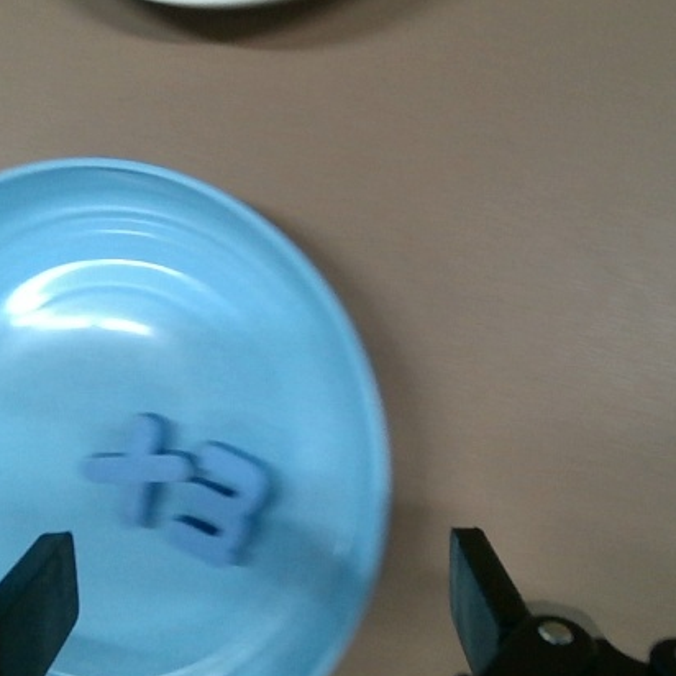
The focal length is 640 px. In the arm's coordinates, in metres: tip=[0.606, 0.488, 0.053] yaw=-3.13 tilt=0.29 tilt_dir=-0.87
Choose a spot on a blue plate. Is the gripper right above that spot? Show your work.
Blue plate: at (92, 350)
Where the gripper would land: (299, 500)
Offset right in the picture ≈ -0.077 m
Offset up in the picture ≈ 0.052 m
Picture right, in the arm's axes = (cos(yaw), sin(yaw)) = (cos(-3.13), sin(-3.13)) = (-1.000, -0.012)
Picture up, in the arm's axes = (-sin(yaw), cos(yaw)) = (0.012, -1.000)
Move = offset right * picture right + offset up * picture up = -0.077 * (-1.000, -0.012) + 0.052 * (0.012, -1.000) = (0.078, -0.051) m
New position = tip + move = (0.606, 0.488) + (0.078, -0.051) = (0.684, 0.437) m
Distance to move = sqrt(0.078^2 + (-0.051)^2) = 0.093 m
Lined up (within 0.02 m)? 0.093 >= 0.02, so no
